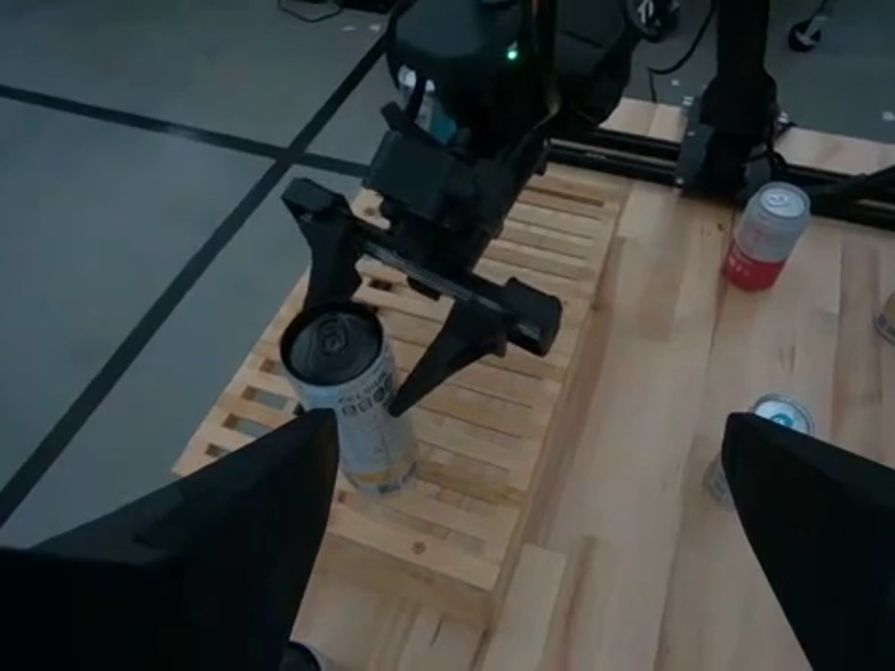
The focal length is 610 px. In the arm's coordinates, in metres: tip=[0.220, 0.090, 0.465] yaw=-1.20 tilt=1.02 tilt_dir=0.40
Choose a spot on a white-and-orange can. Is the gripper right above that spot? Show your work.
White-and-orange can: pixel (347, 381)
Going straight down, the gripper lands: below the image
Error right in the image ~ -0.089 m
Error up in the image ~ 0.121 m
Image right, in the arm's axes = (cos(yaw), sin(yaw)) = (cos(-1.20), sin(-1.20)) = (0.362, -0.932)
Image up, in the arm's axes = (-sin(yaw), cos(yaw)) = (0.932, 0.362)
Move = error right * image right + error up * image up = -0.089 * (0.362, -0.932) + 0.121 * (0.932, 0.362) = (0.081, 0.127) m
Target = tip + move = (0.220, 0.090) + (0.081, 0.127) = (0.301, 0.217) m
Distance to move = sqrt(0.081**2 + 0.127**2) = 0.151 m
Lined up (within 0.02 m)? 0.151 >= 0.02, so no
